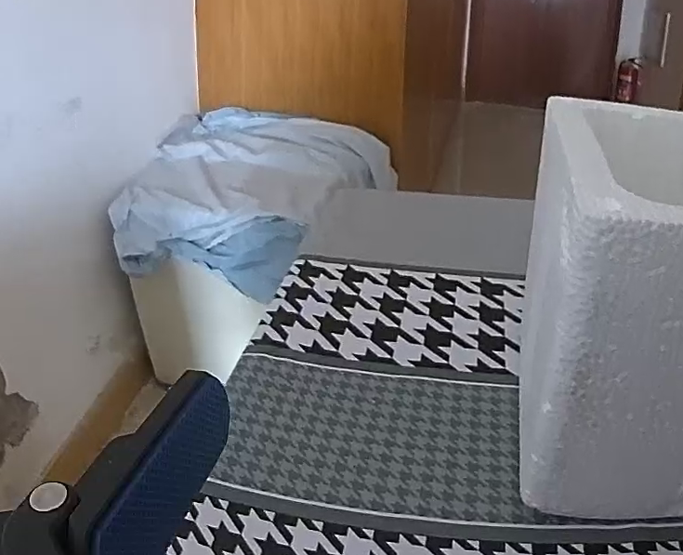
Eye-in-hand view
Length of the straight line joining the surface at (474, 128) and the surface at (407, 37)? Answer in a sentence.
=> Measured point to point, the surface at (474, 128) and the surface at (407, 37) are 199 centimetres apart.
Distance from the surface at (507, 154) to the surface at (138, 524)? Answer in a sentence.
=> The vector from the surface at (138, 524) to the surface at (507, 154) has a length of 296 centimetres.
Please compare the surface at (674, 234) and the surface at (351, 370) and say which is nearer to the camera. Answer in a sentence.
=> In this photo, of the surface at (674, 234) and the surface at (351, 370), the one closer to the camera is the surface at (674, 234).
What's the distance to the surface at (507, 154) from the camera position? Answer in a sentence.
=> The surface at (507, 154) has a depth from the camera of 282 centimetres.
